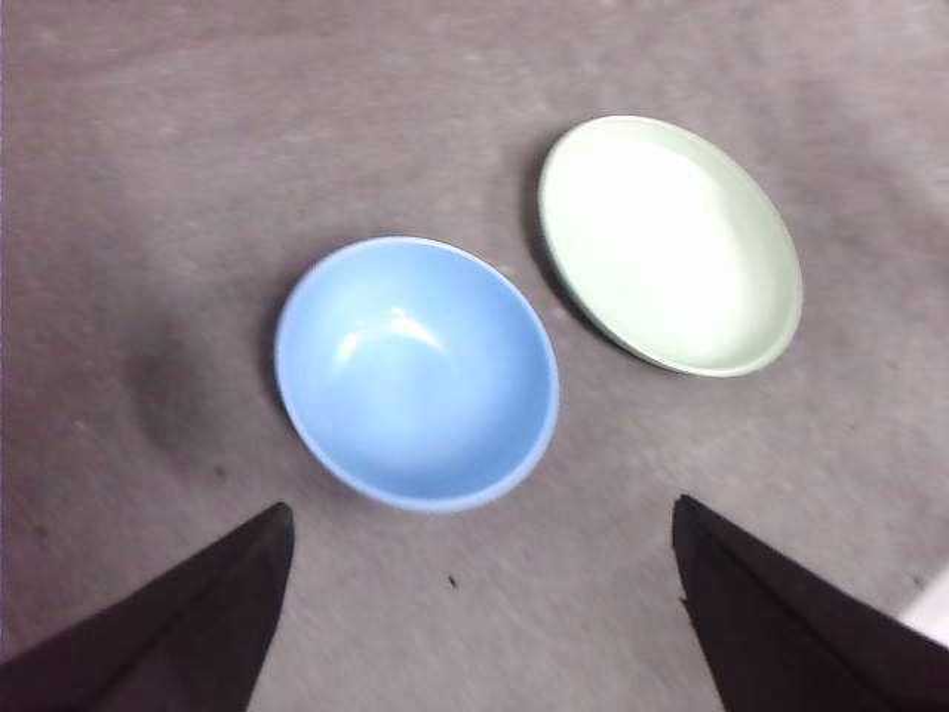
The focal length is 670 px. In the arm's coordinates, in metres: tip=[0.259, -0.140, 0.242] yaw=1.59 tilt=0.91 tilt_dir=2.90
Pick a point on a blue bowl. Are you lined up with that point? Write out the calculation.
Blue bowl: at (417, 367)
Spot straight below the gripper: (337, 648)
Error right in the image ≈ 0.026 m
Error up in the image ≈ 0.140 m
Image right, in the arm's axes = (cos(yaw), sin(yaw)) = (cos(1.59), sin(1.59)) = (-0.019, 1.000)
Image up, in the arm's axes = (-sin(yaw), cos(yaw)) = (-1.000, -0.019)
Move = error right · image right + error up · image up = 0.026 · (-0.019, 1.000) + 0.140 · (-1.000, -0.019) = (-0.140, 0.023) m
Goal = tip + move = (0.259, -0.140) + (-0.140, 0.023) = (0.119, -0.117) m
Distance to move = √((-0.140)² + 0.023²) = 0.142 m
Lined up (within 0.02 m)? 0.142 ≥ 0.02, so no
